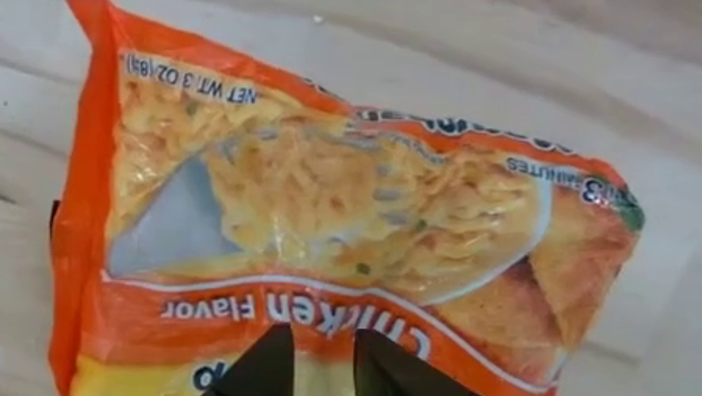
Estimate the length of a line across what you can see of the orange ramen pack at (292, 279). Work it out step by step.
True size ≈ 11.8 cm
Edges: (55, 221), (574, 349)
Size in pixels = sqrt((574 - 55)^2 + (349 - 221)^2) = 535 px
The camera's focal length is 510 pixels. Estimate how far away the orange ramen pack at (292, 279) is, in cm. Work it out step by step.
Depth = focal length * true size / size in pixels = 510 * 11.8 / 535 = 11.2 cm
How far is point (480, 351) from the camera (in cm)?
11.1
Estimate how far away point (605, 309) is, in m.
0.145
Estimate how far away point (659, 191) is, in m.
0.137
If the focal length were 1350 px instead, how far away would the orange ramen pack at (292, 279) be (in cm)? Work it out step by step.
Depth = focal length * true size / size in pixels = 1350 * 11.8 / 535 = 29.8 cm
